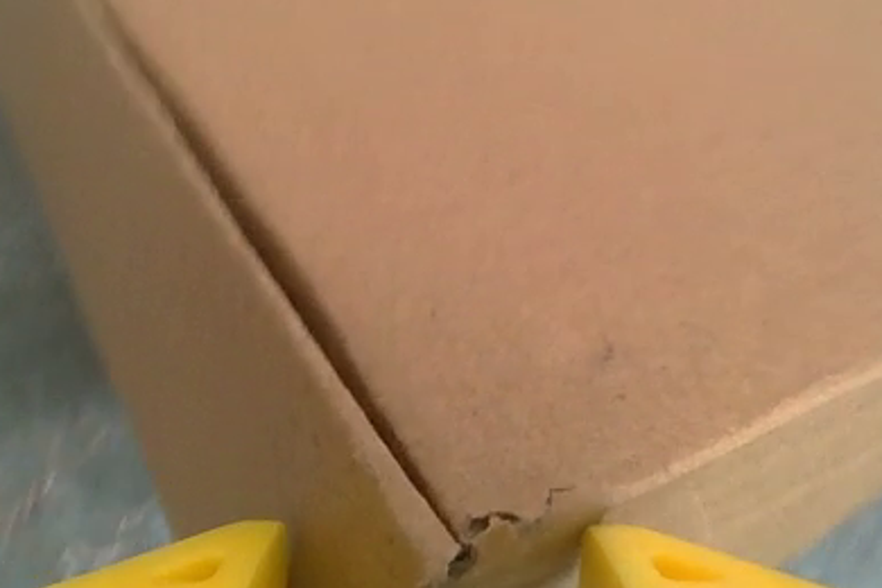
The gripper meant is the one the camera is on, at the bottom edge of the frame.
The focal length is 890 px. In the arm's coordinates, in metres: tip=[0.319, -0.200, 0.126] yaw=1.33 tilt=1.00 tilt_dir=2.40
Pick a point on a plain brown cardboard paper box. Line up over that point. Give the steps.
Plain brown cardboard paper box: pixel (498, 213)
Going straight down, the gripper lands at: (436, 566)
Error right in the image ≈ 0.009 m
Error up in the image ≈ 0.042 m
Image right, in the arm's axes = (cos(yaw), sin(yaw)) = (cos(1.33), sin(1.33)) = (0.238, 0.971)
Image up, in the arm's axes = (-sin(yaw), cos(yaw)) = (-0.971, 0.238)
Move = error right × image right + error up × image up = 0.009 × (0.238, 0.971) + 0.042 × (-0.971, 0.238) = (-0.039, 0.019) m
Goal = tip + move = (0.319, -0.200) + (-0.039, 0.019) = (0.280, -0.181) m
Distance to move = √((-0.039)² + 0.019²) = 0.043 m
Lined up to begin with (within 0.02 m)? 0.043 ≥ 0.02, so no
